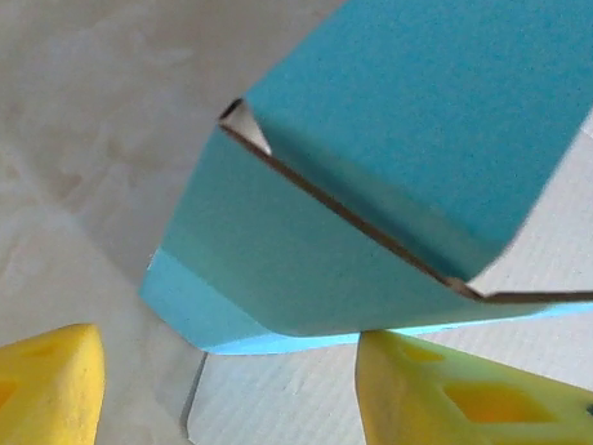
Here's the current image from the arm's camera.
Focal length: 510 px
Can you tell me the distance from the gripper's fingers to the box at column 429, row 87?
63 mm.
